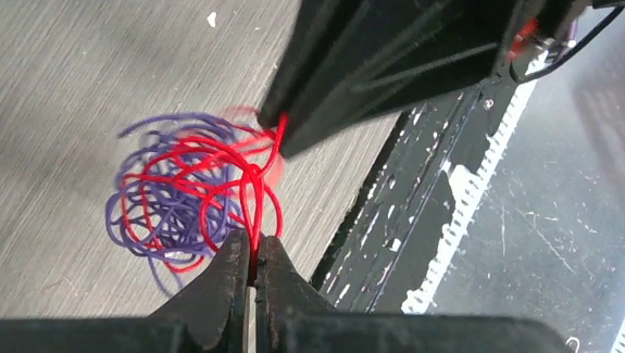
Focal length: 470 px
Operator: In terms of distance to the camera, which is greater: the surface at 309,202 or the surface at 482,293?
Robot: surface at 482,293
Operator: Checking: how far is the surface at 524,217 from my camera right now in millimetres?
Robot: 553
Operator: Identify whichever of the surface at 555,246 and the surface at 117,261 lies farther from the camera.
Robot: surface at 555,246
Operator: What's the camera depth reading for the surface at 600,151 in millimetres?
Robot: 618
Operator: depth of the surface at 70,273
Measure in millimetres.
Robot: 311
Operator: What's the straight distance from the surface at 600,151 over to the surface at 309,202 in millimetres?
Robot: 415
